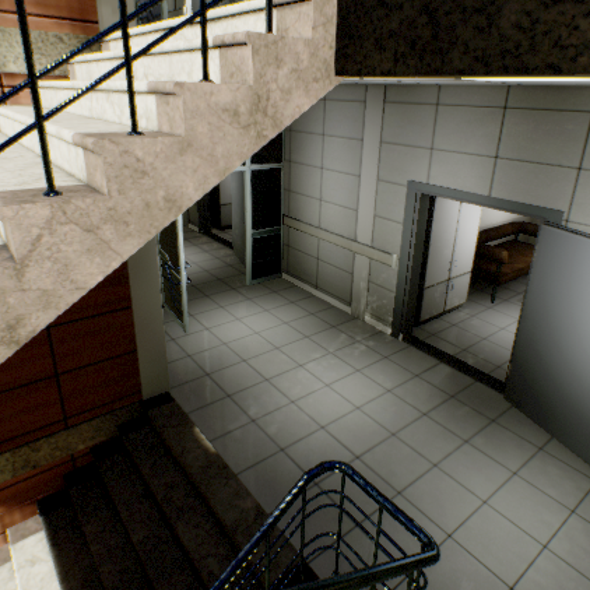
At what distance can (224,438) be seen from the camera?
4467 millimetres

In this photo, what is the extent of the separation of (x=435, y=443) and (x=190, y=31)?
4.03 metres

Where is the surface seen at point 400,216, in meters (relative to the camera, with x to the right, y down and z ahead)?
(1.37, -1.03, 5.67)

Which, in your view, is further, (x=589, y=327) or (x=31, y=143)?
(x=589, y=327)

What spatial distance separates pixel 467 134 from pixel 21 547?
5.97m

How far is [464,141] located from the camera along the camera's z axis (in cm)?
470

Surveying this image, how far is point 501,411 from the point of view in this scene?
486cm

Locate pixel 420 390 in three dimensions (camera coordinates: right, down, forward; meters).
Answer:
(1.45, 1.08, 5.18)

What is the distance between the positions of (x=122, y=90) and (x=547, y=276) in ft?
13.2

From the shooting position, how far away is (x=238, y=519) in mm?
3663

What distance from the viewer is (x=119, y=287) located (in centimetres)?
438

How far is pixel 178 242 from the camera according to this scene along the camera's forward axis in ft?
18.9

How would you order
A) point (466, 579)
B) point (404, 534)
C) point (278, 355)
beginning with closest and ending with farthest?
1. point (466, 579)
2. point (404, 534)
3. point (278, 355)

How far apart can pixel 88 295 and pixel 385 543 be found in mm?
3272

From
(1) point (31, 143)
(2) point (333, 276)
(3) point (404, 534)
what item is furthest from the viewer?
(2) point (333, 276)

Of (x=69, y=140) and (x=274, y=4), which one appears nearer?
(x=69, y=140)

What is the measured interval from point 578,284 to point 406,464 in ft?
7.41

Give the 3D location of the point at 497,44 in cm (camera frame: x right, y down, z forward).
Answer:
(59, -73, 123)

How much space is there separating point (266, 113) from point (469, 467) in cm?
377

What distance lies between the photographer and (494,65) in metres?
1.26

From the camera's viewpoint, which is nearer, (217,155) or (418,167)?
(217,155)

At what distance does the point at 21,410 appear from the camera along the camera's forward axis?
14.0 ft

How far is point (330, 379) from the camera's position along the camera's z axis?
17.6 feet
